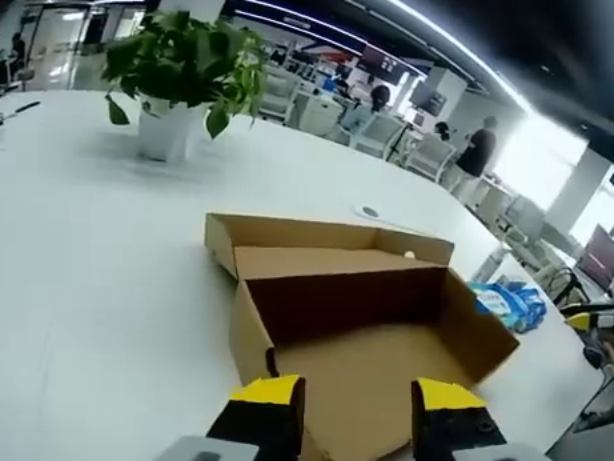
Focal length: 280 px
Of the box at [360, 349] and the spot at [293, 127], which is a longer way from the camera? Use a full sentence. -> Between the spot at [293, 127] and the box at [360, 349], the one that lies farther from the camera is the spot at [293, 127].
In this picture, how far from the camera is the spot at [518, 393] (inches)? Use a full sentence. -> Looking through the camera, the spot at [518, 393] is about 11.3 inches away.
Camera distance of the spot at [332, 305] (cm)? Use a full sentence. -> Measured from the camera, the spot at [332, 305] is 28.9 centimetres away.
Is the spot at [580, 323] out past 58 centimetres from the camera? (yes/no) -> No
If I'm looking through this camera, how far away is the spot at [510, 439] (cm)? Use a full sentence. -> The z-distance from the camera to the spot at [510, 439] is 21.5 centimetres.
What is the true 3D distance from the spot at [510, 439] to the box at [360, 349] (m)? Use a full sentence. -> The spot at [510, 439] and the box at [360, 349] are 0.251 metres apart.
